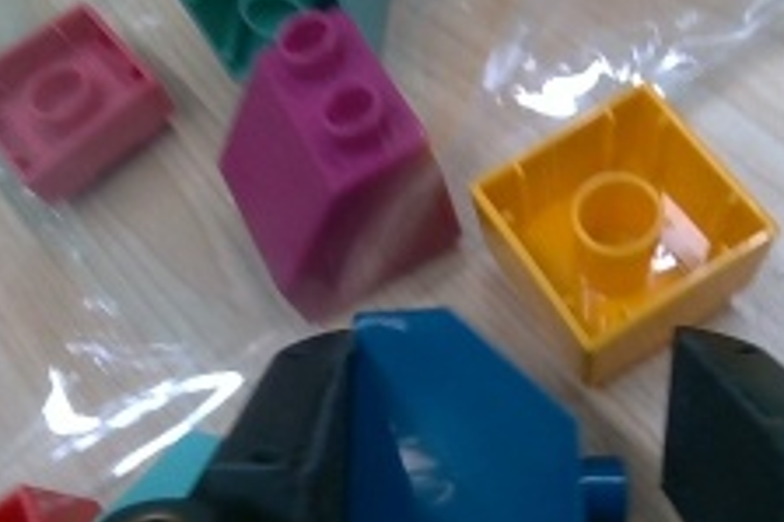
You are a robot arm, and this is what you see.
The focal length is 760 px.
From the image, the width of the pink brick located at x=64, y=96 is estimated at 3 centimetres.
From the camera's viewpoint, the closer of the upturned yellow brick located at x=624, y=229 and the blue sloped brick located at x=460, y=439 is the blue sloped brick.
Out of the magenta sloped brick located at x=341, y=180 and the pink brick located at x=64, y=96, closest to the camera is the magenta sloped brick.
